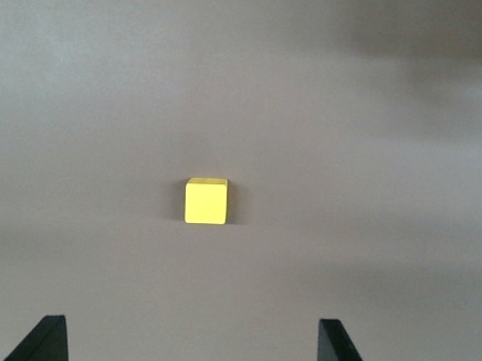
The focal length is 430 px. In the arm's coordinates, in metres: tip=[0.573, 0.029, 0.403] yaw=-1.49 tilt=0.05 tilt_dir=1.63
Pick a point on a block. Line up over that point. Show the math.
Block: at (206, 201)
Where the gripper would land: (227, 189)
Offset right in the picture ≈ -0.025 m
Offset up in the picture ≈ -0.014 m
Picture right, in the arm's axes = (cos(yaw), sin(yaw)) = (cos(-1.49), sin(-1.49)) = (0.081, -0.997)
Picture up, in the arm's axes = (-sin(yaw), cos(yaw)) = (0.997, 0.081)
Move = offset right * picture right + offset up * picture up = -0.025 * (0.081, -0.997) + (-0.014) * (0.997, 0.081) = (-0.016, 0.024) m
New position = tip + move = (0.573, 0.029) + (-0.016, 0.024) = (0.557, 0.053) m
Length of the move = sqrt((-0.016)^2 + 0.024^2) = 0.029 m
Lined up already (within 0.02 m)? 0.029 >= 0.02, so no
